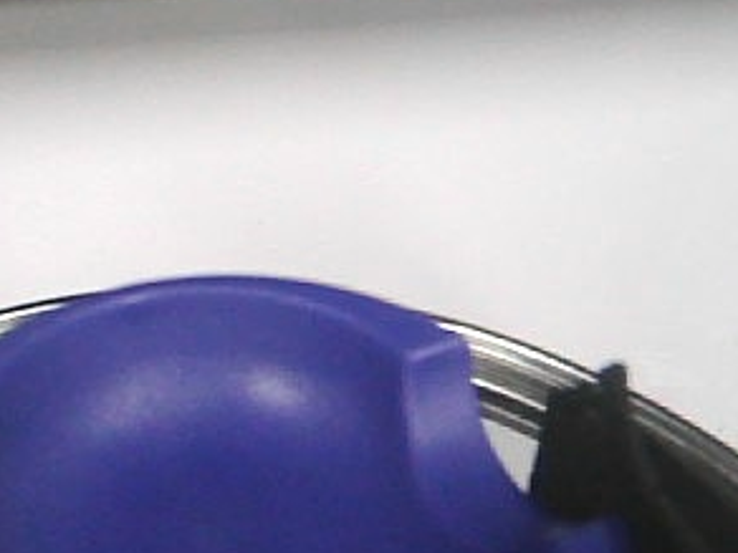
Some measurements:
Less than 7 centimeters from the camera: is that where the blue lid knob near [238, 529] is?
No.
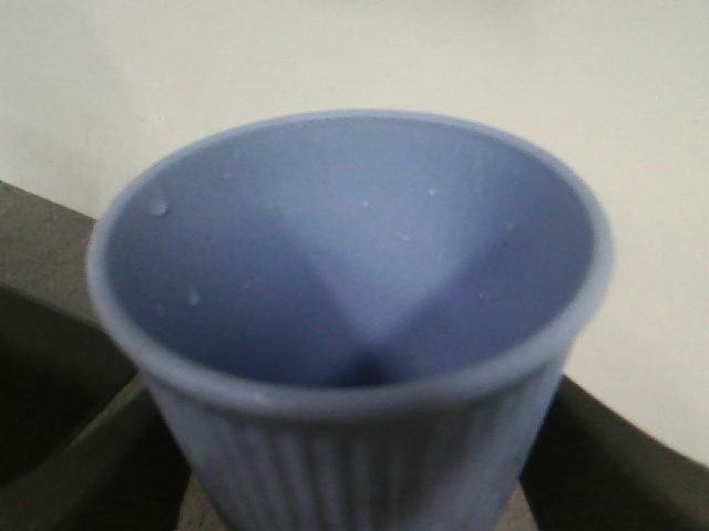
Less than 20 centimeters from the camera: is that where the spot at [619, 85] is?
No.
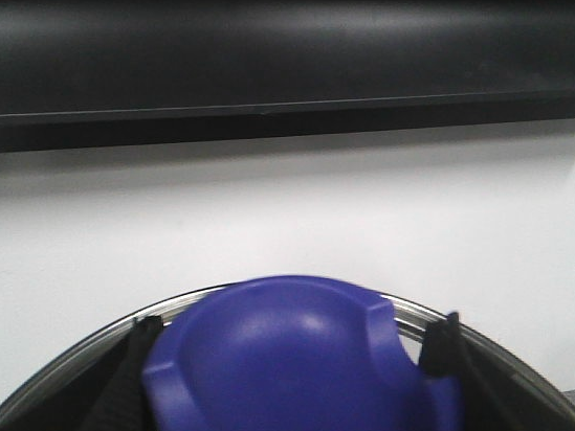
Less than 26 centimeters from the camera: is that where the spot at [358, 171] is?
No.
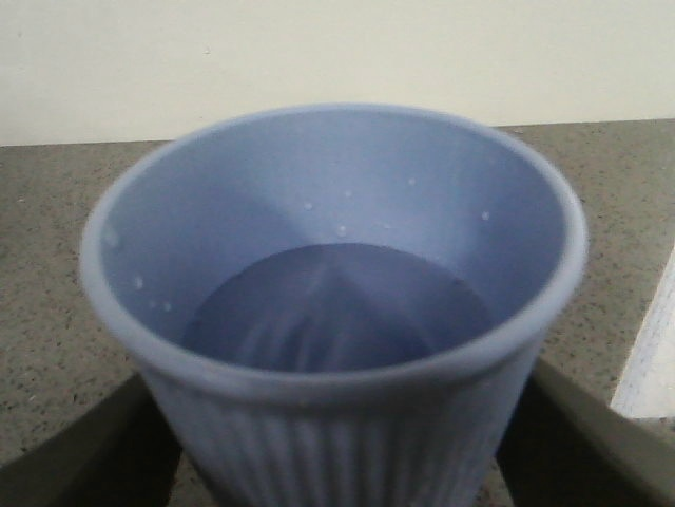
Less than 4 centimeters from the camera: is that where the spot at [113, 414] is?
No.
